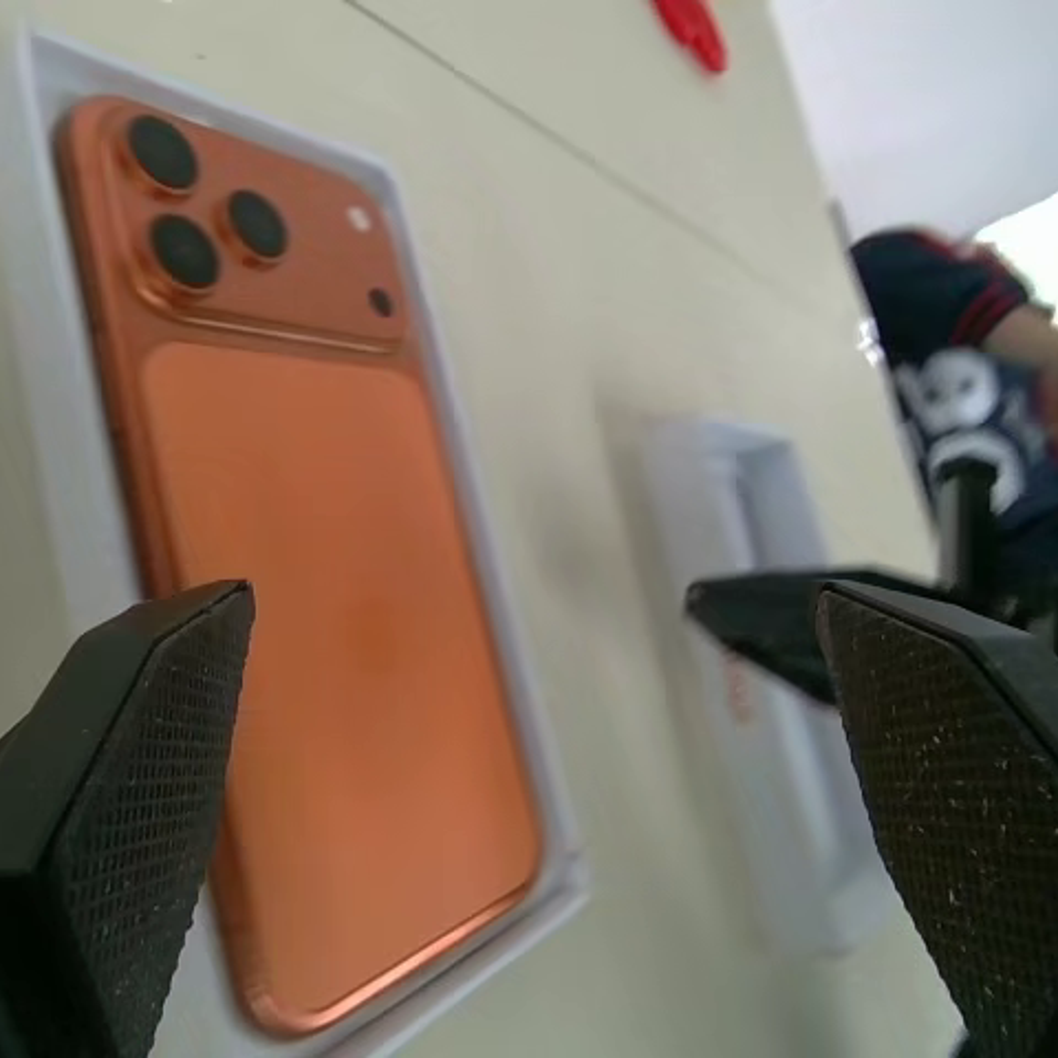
the phone at pixel [256, 314] long side:
16.3 centimeters.
depth of the phone at pixel [256, 314]:
16.6 centimeters.
